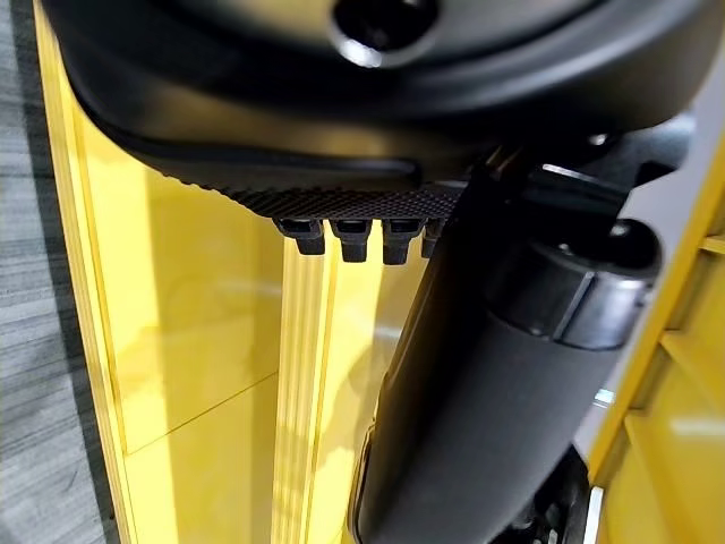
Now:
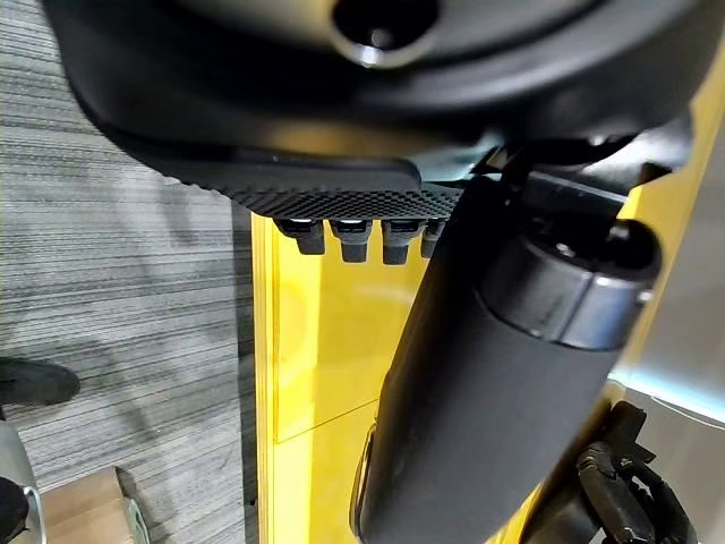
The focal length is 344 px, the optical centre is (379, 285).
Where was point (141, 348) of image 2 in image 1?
out of view
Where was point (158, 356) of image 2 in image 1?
out of view
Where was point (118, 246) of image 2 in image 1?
out of view
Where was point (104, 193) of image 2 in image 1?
out of view
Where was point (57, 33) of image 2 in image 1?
on the gripper
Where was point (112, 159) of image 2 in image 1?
out of view
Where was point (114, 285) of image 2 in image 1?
out of view
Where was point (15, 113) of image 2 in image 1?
out of view
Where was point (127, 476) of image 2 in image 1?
out of view
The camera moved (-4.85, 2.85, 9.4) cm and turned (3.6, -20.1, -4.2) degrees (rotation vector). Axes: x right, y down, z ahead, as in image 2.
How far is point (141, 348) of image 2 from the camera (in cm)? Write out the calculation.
Same point in image 1: out of view, so can't triangulate
Depth ≈ 59.0 cm
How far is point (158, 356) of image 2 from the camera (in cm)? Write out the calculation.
Same point in image 1: out of view, so can't triangulate
Depth ≈ 61.2 cm
